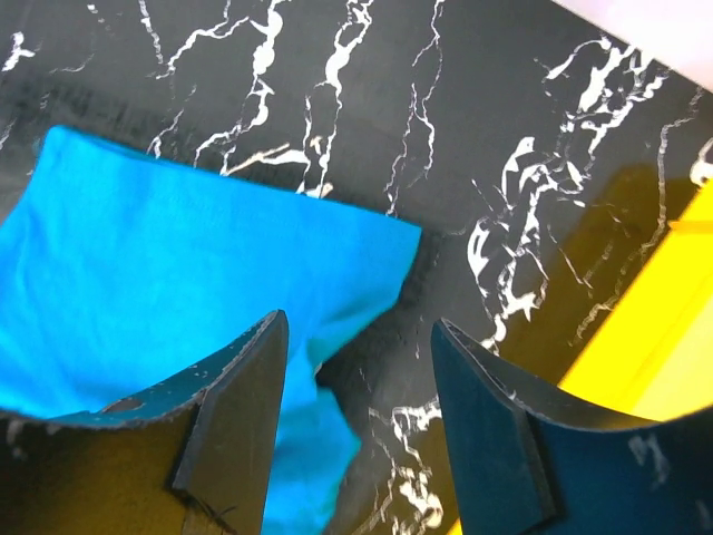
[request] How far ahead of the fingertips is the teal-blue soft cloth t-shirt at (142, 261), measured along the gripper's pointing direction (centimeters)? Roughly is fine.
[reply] 5 cm.
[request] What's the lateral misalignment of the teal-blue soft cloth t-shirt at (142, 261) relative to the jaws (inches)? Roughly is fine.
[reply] Left 4 in.
